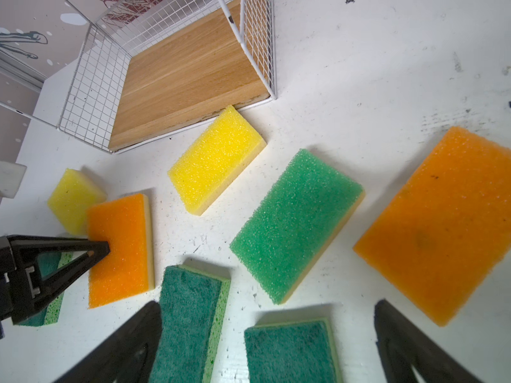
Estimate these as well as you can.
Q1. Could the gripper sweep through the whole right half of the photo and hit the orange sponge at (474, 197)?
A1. yes

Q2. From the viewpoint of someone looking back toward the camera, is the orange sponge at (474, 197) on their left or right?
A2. left

